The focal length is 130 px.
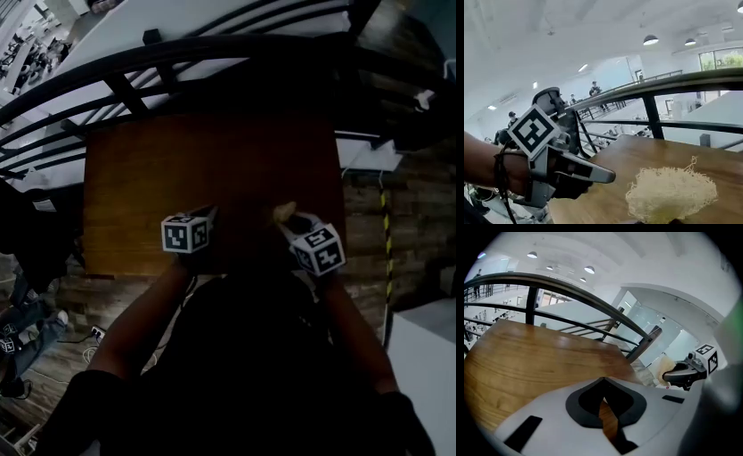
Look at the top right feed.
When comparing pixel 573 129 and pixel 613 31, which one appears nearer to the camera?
pixel 573 129

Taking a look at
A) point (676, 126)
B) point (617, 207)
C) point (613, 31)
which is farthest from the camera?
point (613, 31)

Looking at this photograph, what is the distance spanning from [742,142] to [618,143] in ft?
6.357

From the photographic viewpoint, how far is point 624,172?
0.511m

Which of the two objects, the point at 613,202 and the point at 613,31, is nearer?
the point at 613,202

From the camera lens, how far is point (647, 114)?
759 millimetres

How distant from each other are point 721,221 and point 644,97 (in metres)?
0.679

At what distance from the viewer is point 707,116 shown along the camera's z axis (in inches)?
65.69

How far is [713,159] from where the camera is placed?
33.3 cm

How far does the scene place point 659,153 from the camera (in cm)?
52.3

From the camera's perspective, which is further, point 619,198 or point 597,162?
point 597,162

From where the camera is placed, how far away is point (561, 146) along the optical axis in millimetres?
254

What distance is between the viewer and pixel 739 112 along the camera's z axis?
47.42 inches

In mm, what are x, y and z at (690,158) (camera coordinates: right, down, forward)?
(312, 159, 398)

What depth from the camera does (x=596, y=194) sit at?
45.3cm

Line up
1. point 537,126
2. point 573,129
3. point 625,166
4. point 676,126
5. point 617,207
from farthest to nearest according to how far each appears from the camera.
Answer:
point 573,129, point 676,126, point 625,166, point 617,207, point 537,126

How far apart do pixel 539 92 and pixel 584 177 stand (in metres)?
0.936

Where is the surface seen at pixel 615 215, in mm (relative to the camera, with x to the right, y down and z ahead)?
(13, 292, 322)

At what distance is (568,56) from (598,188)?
5244mm

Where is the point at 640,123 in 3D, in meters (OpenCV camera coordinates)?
(0.242, 0.069, 0.888)

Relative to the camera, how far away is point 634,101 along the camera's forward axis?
5.559 m

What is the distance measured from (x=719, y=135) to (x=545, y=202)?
235.4cm

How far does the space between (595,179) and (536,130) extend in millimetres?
126
